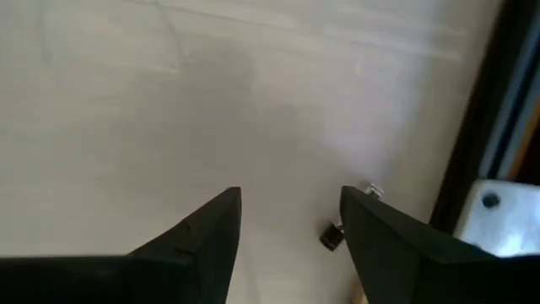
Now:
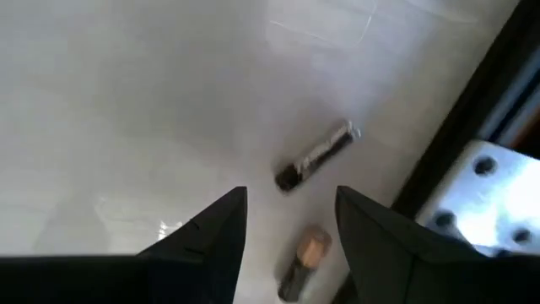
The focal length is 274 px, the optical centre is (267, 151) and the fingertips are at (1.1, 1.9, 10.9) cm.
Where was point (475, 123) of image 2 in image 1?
[473, 165]
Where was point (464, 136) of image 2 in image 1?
[469, 178]
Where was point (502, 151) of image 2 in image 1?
[502, 185]
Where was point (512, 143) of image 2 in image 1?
[510, 176]
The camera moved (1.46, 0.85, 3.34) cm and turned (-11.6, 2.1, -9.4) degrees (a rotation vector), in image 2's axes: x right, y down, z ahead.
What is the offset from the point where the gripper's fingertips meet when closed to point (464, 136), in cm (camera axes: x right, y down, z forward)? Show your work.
In image 1: (469, 178)
Lens distortion: small
With the camera's turn undone = (469, 178) rotated by (11.6, -2.1, 9.4) degrees = (449, 153)
Parallax in y = 153 - 136 = 17 px
Pixels from centre = 153 - 151 = 2 px
Depth = (focal length * move down - pixels from centre * move ahead) / parallax = (274 * 0.85 - 2 * 3.34) / 17 = (232.9 - 6.68) / 17 = 226.22 / 17 = 13.3 cm
Right of the camera = (x - centre x) * depth / focal length = (464 - 267) * 13.3 / 274 = 9.6 cm
Down from the camera = (y - centre y) * depth / focal length = (136 - 151) * 13.3 / 274 = -0.7 cm
From the fingertips = (right, down, depth) - fingertips = (9.6, -0.7, 13.3) - (1.1, 1.9, 10.9) = (8.5, -2.6, 2.4) cm
Would closing now pinch that exact spot? no
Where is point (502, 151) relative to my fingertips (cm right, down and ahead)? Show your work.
In image 1: (502, 185)
Lens distortion: small
With the camera's turn undone = (502, 185) rotated by (11.6, -2.1, 9.4) degrees = (477, 165)
Parallax in x = 477 - 502 = -25 px
Pixels from centre = 477 - 267 = 210 px
Depth = (focal length * move right - pixels from centre * move ahead) / parallax = (274 * 1.46 - 210 * 3.34) / (-25) = (400.04 - 701.4) / (-25) = -301.36 / (-25) = 12.1 cm
Right of the camera = (x - centre x) * depth / focal length = (502 - 267) * 12.1 / 274 = 10.4 cm
Down from the camera = (y - centre y) * depth / focal length = (151 - 151) * 12.1 / 274 = 0.0 cm
From the fingertips = (right, down, depth) - fingertips = (10.4, 0.0, 12.1) - (1.1, 1.9, 10.9) = (9.3, -1.9, 1.2) cm
Would closing now pinch that exact spot? no
